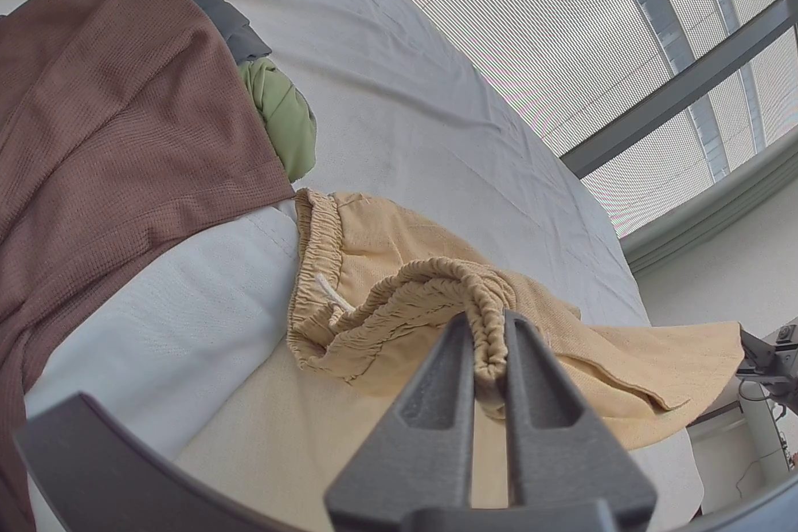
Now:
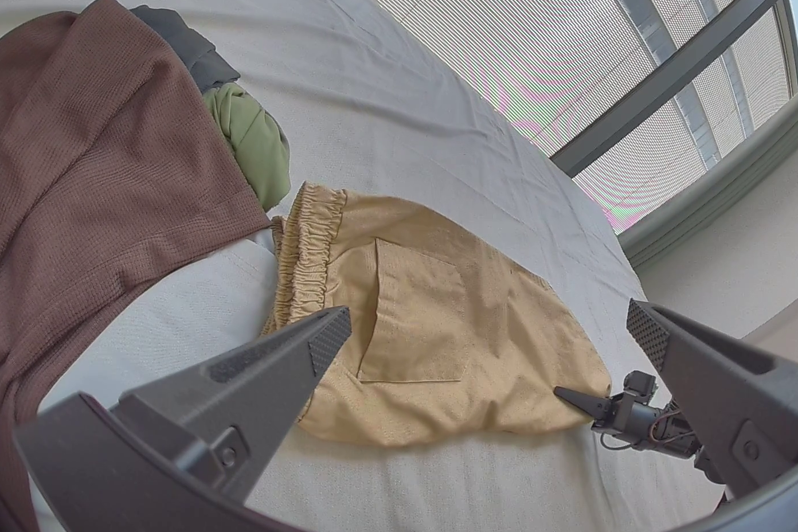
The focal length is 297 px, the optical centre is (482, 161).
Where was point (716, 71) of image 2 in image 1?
[733, 85]
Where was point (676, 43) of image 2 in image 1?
[695, 54]
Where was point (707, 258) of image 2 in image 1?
[706, 271]
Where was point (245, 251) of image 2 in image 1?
[270, 218]
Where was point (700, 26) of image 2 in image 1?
[720, 39]
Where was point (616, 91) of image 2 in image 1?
[631, 96]
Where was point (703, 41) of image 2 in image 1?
[722, 54]
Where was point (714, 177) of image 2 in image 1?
[720, 190]
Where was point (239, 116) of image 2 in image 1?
[271, 89]
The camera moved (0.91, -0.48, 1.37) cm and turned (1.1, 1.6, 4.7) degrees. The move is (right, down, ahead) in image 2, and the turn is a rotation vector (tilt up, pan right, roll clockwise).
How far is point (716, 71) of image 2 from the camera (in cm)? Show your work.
Same point in image 1: (733, 85)
Lens distortion: too large to triangulate
Estimated depth ≈ 128.2 cm
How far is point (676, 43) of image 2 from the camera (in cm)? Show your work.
Same point in image 1: (695, 54)
Lens distortion: too large to triangulate
Estimated depth ≈ 127.3 cm
